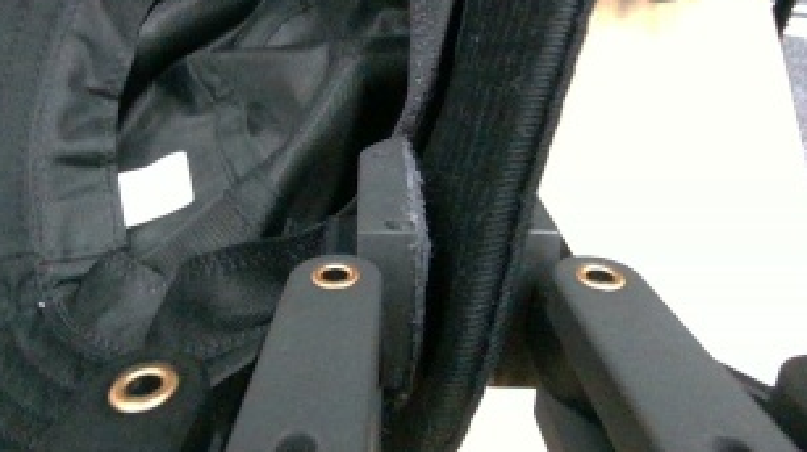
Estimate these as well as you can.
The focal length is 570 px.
Q1. Imagine walking toward the camera from a point far beyond both objects along its line of sight. Which would you reach second, the white label located at (156, 190) or the stitched brim located at (500, 72)?
A1. the stitched brim

Q2. To tow the stitched brim located at (500, 72) over to the white label located at (156, 190), which way should the robot drag it, right or left?
A2. left

Q3. If the stitched brim located at (500, 72) is nudged a bit to the left in the camera view, does the horizontal gap between it and the white label located at (156, 190) shrink?
A3. yes

Q4. If the stitched brim located at (500, 72) were moved to exactly where the white label located at (156, 190) is, would it look bigger in the photo?
A4. no

Q5. With image rows numbered from the top starting at zero, is the row number of the stitched brim located at (500, 72) smaller than that of the white label located at (156, 190)?
A5. yes

